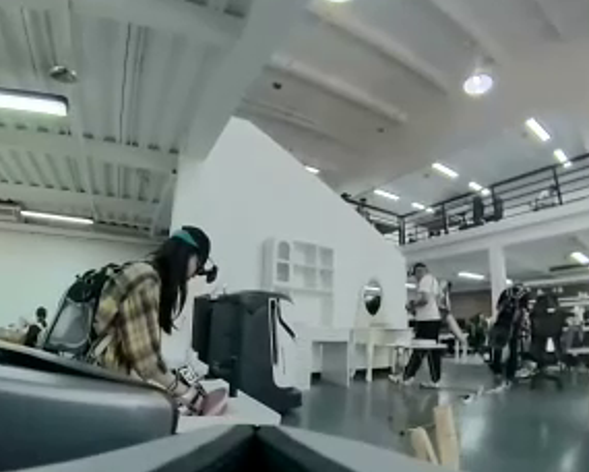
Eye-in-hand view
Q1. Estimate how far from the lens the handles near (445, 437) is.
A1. ~40.0 centimetres

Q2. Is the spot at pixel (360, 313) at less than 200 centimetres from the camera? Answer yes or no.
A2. No

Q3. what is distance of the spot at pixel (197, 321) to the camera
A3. ~275.5 centimetres

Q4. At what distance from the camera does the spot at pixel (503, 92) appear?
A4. ~598.8 centimetres

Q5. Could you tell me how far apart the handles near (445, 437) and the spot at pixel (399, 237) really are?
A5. ~785.1 centimetres

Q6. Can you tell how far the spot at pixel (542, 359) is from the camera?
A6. ~330.2 centimetres

